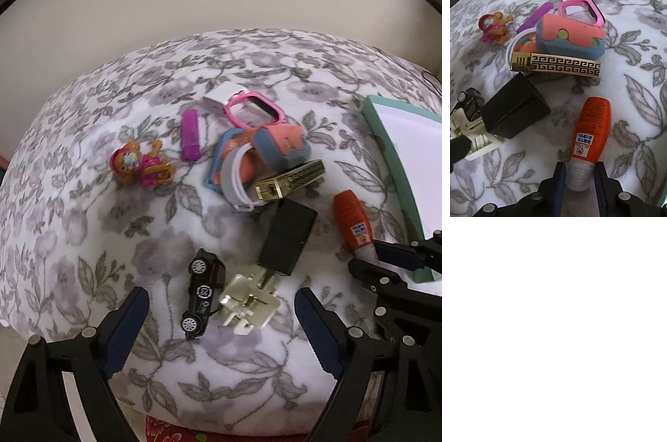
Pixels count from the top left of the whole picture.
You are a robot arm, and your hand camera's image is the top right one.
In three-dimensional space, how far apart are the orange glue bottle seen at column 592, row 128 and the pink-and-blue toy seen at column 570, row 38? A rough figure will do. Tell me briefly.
About 82 millimeters, straight-line.
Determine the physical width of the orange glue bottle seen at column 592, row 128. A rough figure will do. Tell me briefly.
25 millimeters wide.
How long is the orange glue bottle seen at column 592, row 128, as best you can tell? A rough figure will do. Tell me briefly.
I make the orange glue bottle seen at column 592, row 128 about 76 millimeters.
